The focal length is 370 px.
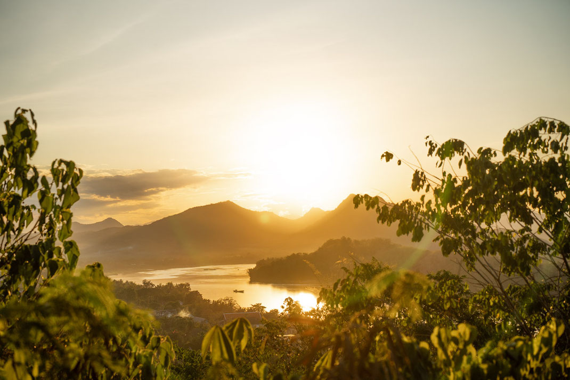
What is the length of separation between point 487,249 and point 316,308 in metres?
6.10

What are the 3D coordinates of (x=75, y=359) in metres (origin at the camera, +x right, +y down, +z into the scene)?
(-0.83, 0.67, 1.45)

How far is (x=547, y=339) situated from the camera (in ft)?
4.08

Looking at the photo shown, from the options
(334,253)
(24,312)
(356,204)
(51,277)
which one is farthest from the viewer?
(334,253)

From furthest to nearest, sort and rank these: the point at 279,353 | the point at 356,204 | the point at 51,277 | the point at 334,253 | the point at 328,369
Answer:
1. the point at 334,253
2. the point at 279,353
3. the point at 356,204
4. the point at 51,277
5. the point at 328,369

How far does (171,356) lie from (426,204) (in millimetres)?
3717

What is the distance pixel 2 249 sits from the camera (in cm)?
199

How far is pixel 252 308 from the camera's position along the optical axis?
93.4 ft

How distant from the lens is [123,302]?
1741 mm

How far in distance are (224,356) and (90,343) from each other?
2.25ft

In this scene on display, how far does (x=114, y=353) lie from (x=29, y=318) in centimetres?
38

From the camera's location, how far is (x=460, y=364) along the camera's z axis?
4.19ft

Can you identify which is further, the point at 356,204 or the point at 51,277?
the point at 356,204

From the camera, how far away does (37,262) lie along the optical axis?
71.6 inches

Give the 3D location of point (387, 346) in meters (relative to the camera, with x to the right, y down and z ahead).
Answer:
(0.35, 0.54, 1.27)

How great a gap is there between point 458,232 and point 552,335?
3.72m

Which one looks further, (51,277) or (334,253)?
(334,253)

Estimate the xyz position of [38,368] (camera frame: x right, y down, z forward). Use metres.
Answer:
(-0.94, 0.68, 1.40)

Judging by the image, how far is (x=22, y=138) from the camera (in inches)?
78.5

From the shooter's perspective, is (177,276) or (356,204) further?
(177,276)

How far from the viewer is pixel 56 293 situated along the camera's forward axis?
4.94ft

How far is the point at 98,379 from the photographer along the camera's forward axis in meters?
1.58

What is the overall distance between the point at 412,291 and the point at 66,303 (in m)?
3.65
